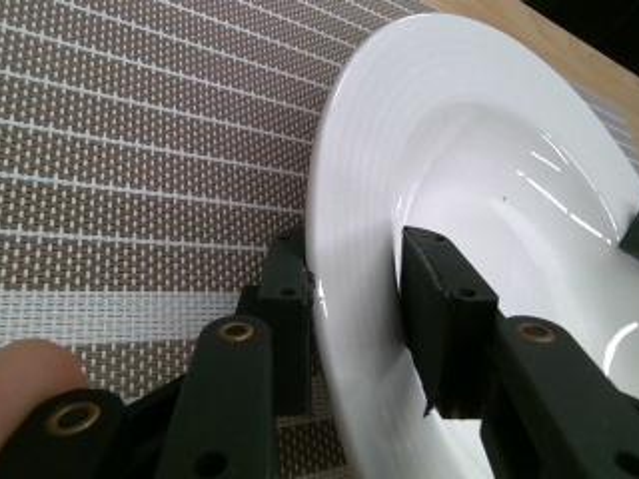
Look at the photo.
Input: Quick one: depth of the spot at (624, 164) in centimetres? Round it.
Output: Depth: 20 centimetres.
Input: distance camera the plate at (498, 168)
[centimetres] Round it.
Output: Maybe 17 centimetres.
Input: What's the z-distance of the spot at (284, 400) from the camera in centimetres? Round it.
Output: About 8 centimetres.
